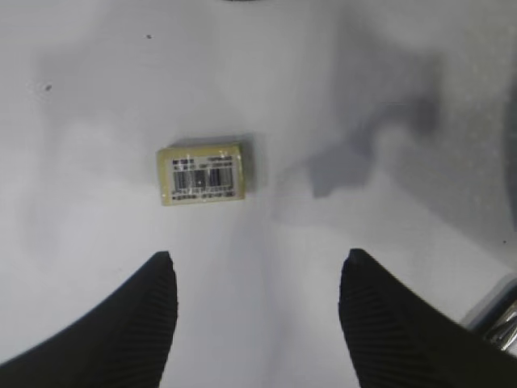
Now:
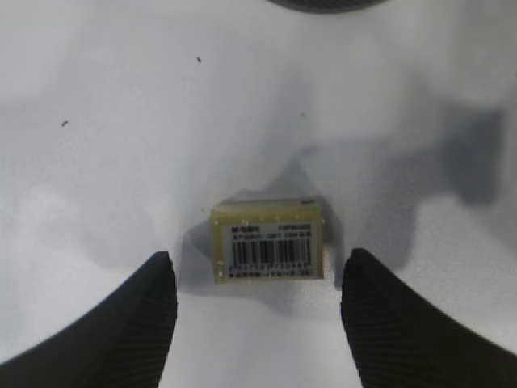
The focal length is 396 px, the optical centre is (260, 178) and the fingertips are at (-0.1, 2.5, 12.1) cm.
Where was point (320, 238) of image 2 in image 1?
[240, 167]
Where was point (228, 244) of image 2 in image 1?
[170, 173]
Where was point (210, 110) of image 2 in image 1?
[156, 75]
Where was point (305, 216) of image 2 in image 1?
[228, 151]
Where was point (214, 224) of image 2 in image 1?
[159, 161]
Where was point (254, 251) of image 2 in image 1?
[190, 178]
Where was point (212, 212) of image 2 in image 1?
[157, 153]
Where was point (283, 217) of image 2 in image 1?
[211, 153]
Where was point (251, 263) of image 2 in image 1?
[188, 187]
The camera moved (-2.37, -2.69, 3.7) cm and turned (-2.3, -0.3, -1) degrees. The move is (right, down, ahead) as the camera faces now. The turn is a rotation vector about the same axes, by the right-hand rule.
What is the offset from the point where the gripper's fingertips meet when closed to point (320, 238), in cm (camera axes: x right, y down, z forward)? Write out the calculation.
Same point in image 1: (240, 167)
Lens distortion: small
Corrected for the turn = (240, 167) rotated by (2.3, 0.3, 1) degrees = (242, 151)
Parallax in y = 151 - 238 = -87 px
Pixels from centre = 151 - 178 = -27 px
Depth = (focal length * move down - pixels from centre * move ahead) / parallax = (396 * (-2.69) - (-27) * 3.7) / (-87) = (-1065.24 - (-99.9)) / (-87) = -965.34 / (-87) = 11.1 cm
Right of the camera = (x - centre x) * depth / focal length = (320 - 260) * 11.1 / 396 = 1.7 cm
Down from the camera = (y - centre y) * depth / focal length = (238 - 178) * 11.1 / 396 = 1.7 cm
Offset = (right, down, depth) - fingertips = (1.7, 1.7, 11.1) - (-0.1, 2.5, 12.1) = (1.8, -0.8, -1.0) cm
Is that point where the fingertips would close? maybe
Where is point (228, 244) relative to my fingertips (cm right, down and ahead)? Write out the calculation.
Same point in image 1: (170, 173)
Lens distortion: small
Corrected for the turn = (170, 173) rotated by (2.3, 0.3, 1) degrees = (172, 156)
Parallax in y = 156 - 244 = -88 px
Pixels from centre = 156 - 178 = -22 px
Depth = (focal length * move down - pixels from centre * move ahead) / parallax = (396 * (-2.69) - (-22) * 3.7) / (-88) = (-1065.24 - (-81.4)) / (-88) = -983.84 / (-88) = 11.2 cm
Right of the camera = (x - centre x) * depth / focal length = (228 - 260) * 11.2 / 396 = -0.9 cm
Down from the camera = (y - centre y) * depth / focal length = (244 - 178) * 11.2 / 396 = 1.9 cm
Offset = (right, down, depth) - fingertips = (-0.9, 1.9, 11.2) - (-0.1, 2.5, 12.1) = (-0.8, -0.6, -0.9) cm
Is that point where the fingertips would close? yes
